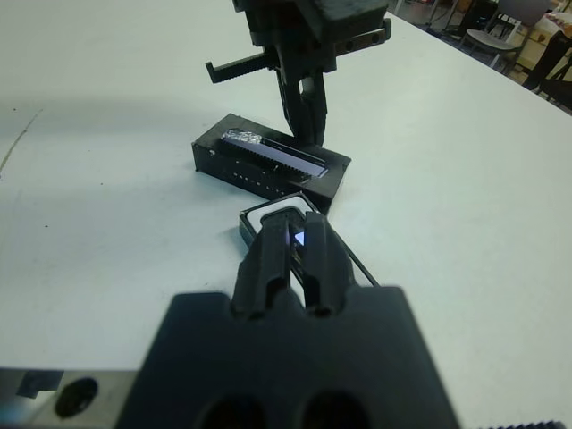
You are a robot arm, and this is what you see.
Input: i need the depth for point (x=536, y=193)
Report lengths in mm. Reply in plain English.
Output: From the lens, point (x=536, y=193) is about 269 millimeters away.
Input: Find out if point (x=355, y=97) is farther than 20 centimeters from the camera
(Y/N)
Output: Y
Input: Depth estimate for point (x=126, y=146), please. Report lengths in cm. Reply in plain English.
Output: The distance between the lens and point (x=126, y=146) is 21.7 centimeters.
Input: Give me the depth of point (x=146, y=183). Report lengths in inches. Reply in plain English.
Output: From where the picture was taken, point (x=146, y=183) is about 7.7 inches away.
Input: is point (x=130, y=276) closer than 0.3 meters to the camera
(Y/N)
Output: Y
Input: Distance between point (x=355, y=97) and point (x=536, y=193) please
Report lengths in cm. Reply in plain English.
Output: The real-world distance between point (x=355, y=97) and point (x=536, y=193) is approximately 22.6 centimeters.
